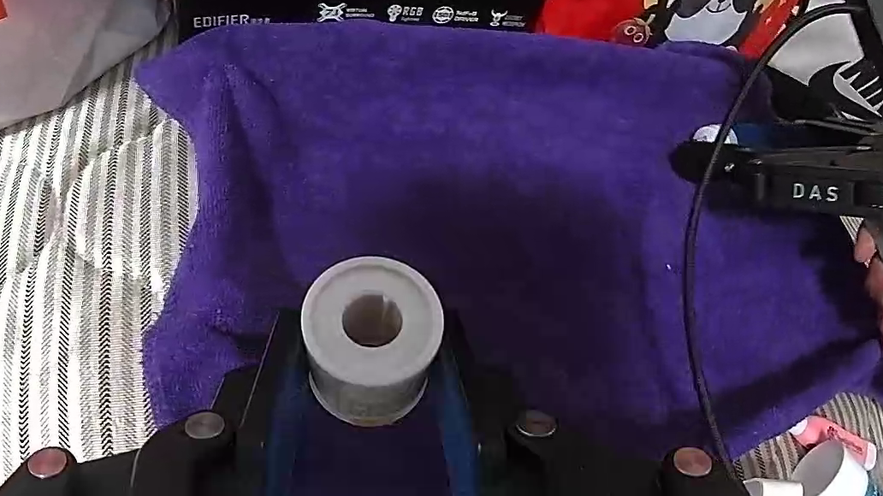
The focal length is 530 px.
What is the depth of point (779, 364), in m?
0.187
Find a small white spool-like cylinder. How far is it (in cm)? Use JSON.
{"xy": [373, 313], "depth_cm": 10.6}
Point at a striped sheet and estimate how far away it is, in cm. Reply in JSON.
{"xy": [12, 267], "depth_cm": 17.3}
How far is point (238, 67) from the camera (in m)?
0.205
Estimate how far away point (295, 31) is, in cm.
22.0
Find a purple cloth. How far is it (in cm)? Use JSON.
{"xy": [496, 162], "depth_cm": 23.5}
